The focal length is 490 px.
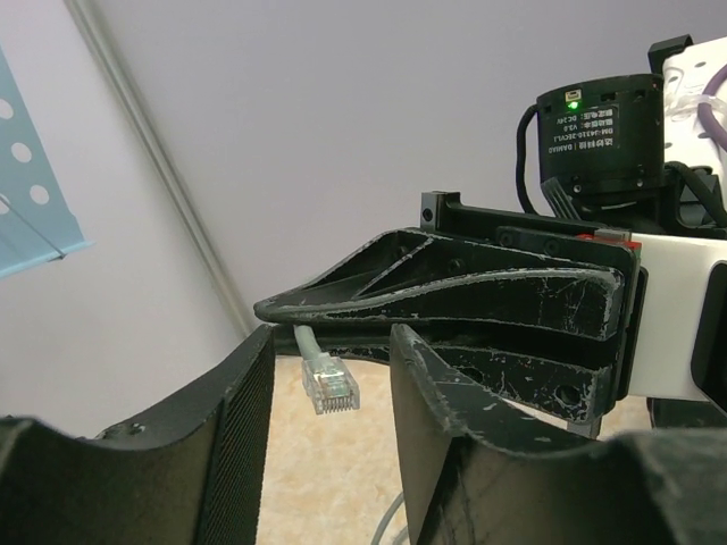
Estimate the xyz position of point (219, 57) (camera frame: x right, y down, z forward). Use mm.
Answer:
(-234, -350, 782)

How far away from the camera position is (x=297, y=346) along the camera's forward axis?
0.176m

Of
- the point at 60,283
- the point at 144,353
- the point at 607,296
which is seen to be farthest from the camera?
the point at 144,353

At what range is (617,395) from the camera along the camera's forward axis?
0.584 feet

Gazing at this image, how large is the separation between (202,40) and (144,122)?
0.657 ft

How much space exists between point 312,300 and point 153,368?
76.5 cm

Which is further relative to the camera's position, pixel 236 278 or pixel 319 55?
pixel 236 278

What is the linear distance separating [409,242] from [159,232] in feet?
2.611

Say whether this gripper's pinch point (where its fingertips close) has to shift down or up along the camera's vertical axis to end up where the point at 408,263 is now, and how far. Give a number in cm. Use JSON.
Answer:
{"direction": "up", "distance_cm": 2.3}

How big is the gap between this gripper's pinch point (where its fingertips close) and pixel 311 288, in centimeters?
4.6

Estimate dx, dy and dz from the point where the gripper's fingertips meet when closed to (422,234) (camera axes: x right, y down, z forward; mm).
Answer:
(34, -35, 61)

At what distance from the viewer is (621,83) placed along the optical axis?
0.753 ft

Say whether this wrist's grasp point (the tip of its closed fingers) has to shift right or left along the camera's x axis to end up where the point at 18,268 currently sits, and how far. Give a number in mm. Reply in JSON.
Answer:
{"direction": "left", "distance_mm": 307}

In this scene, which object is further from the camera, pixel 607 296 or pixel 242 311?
pixel 242 311

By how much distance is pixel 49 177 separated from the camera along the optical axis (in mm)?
482

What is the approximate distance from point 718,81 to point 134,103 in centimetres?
85.4

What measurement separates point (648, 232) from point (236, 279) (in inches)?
33.92

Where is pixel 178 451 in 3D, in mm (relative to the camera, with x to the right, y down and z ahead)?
(-20, 20, 53)

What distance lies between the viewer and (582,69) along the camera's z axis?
2.092ft

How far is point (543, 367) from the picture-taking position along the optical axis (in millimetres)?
169

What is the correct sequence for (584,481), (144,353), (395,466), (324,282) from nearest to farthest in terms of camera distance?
(584,481) → (324,282) → (395,466) → (144,353)

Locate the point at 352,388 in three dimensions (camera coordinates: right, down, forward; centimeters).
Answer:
(-0.3, 3.0, 12.9)

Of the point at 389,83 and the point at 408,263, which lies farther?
the point at 389,83

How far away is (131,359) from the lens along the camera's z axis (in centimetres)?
80.5

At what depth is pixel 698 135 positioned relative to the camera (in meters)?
0.333

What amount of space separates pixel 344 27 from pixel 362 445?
1.955 feet

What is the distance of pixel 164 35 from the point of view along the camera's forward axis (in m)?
0.794
